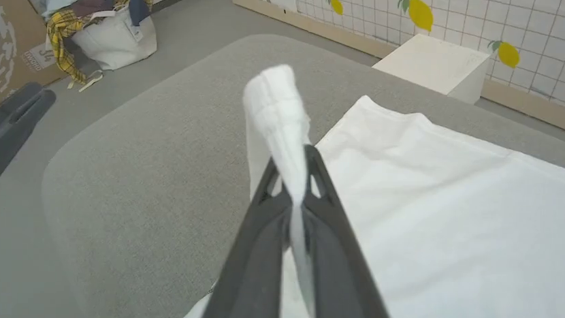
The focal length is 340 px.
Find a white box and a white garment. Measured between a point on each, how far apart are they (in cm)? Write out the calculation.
White box: pixel (439, 65), depth: about 88.9 cm
White garment: pixel (536, 269), depth: about 27.7 cm
Difference across the image: about 34.2 cm
Depth difference = 88.9 - 27.7 = 61.2 cm
Straight-line distance = sqrt(difference across the image^2 + depth difference^2) = sqrt(34.2^2 + 61.2^2) = 70.1 cm
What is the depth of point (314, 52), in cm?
63.6
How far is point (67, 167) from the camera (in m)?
0.529
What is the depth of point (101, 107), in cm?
138.1
